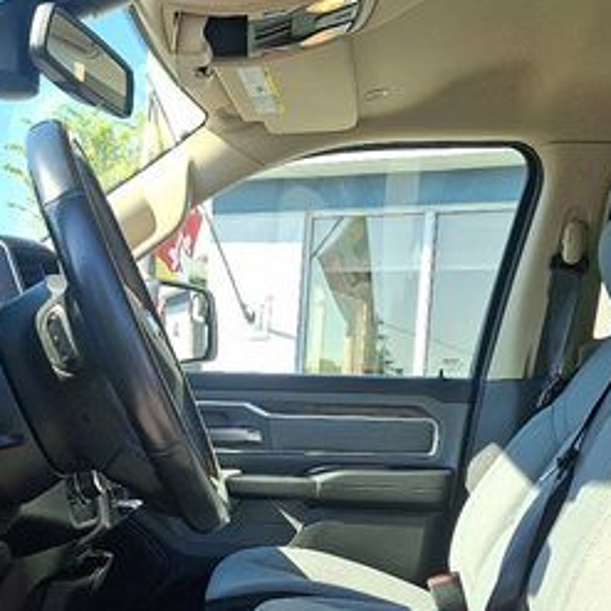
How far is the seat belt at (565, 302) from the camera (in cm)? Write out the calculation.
Edge pixels: (576, 217), (547, 404)
Actual size ~ 36.0 cm
Size in pixels = sqrt((576 - 547)**2 + (404 - 217)**2) = 189 px
Focal length ~ 1140 px
Distance from the camera = focal length * actual size / size in pixels = 1140 * 36.0 / 189 = 217.1 cm
